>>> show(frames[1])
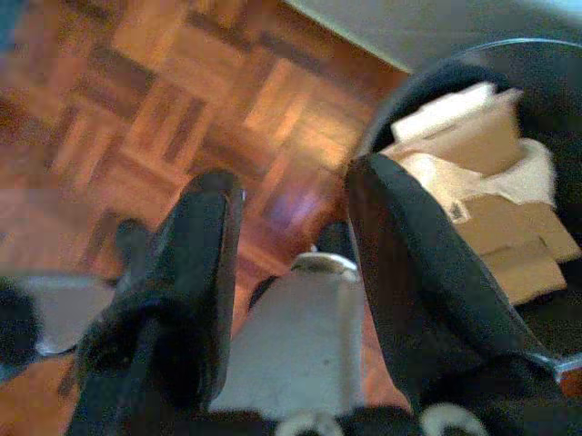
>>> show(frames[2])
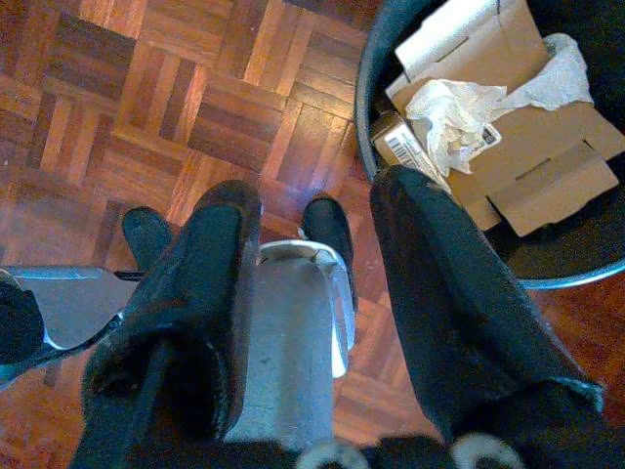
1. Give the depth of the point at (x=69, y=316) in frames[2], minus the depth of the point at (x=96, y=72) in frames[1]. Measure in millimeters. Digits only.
-298
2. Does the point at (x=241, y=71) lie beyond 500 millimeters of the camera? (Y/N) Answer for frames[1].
Y
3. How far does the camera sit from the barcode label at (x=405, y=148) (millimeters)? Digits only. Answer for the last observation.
451
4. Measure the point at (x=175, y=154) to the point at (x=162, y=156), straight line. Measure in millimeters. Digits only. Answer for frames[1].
23
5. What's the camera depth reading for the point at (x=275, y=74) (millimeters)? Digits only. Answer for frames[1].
631
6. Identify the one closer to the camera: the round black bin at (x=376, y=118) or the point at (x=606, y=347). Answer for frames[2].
round black bin at (x=376, y=118)
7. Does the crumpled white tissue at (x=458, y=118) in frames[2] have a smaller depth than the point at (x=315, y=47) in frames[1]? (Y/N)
Y
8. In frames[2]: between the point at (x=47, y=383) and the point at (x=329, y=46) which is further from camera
point at (x=47, y=383)
